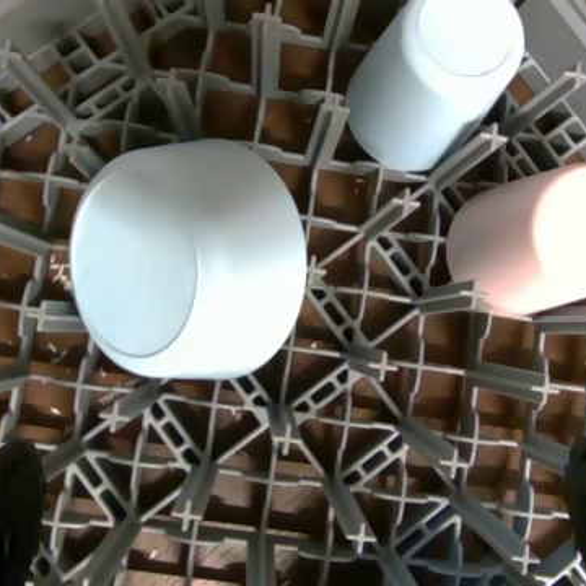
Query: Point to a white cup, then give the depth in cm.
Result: (551, 236), 22 centimetres
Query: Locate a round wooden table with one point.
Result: No round wooden table visible
